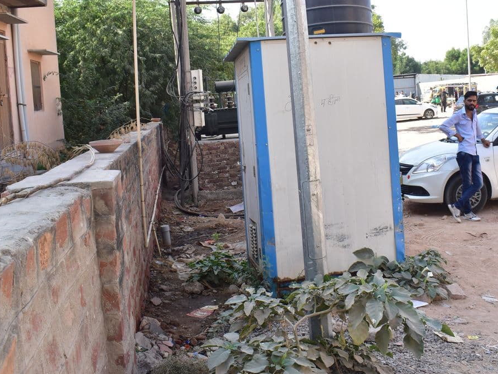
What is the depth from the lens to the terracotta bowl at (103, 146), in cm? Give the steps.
Opposite edges: (88, 143), (123, 141)
True size across the line of sight ≈ 31.0 cm
Apparent size = √((123 − 88)² + (143 − 141)²) = 35 px
Focal length ≈ 540 px
Depth = focal length × true size / apparent size = 540 × 31.0 / 35 = 478.3 cm
